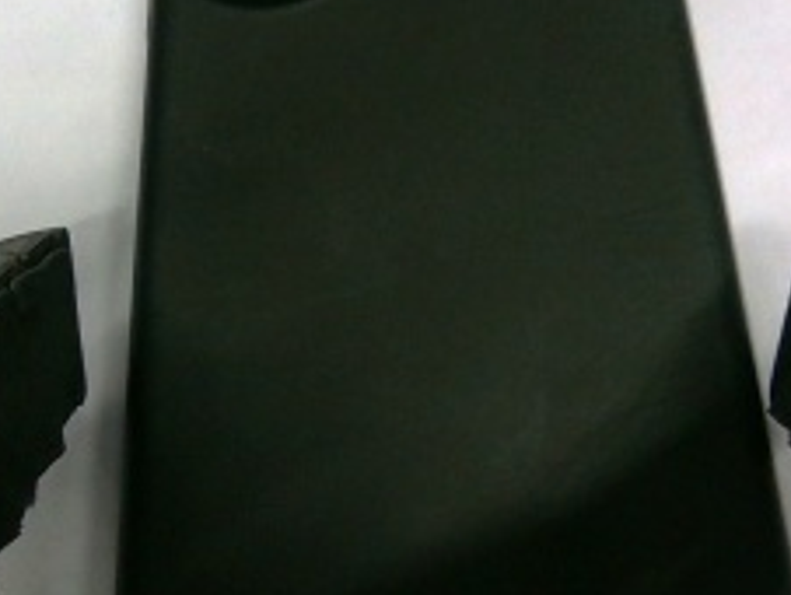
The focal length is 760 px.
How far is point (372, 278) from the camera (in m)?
0.091
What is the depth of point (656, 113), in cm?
9.5
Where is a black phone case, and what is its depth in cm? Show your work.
Position in the image: (446, 446)
Endpoints: (141, 238), (726, 238)
Size in pixels = 726 - 141 = 585 px
True size ~ 7.1 cm
Distance = focal length * true size / size in pixels = 760 * 7.1 / 585 = 9.2 cm
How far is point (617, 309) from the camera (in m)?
0.089
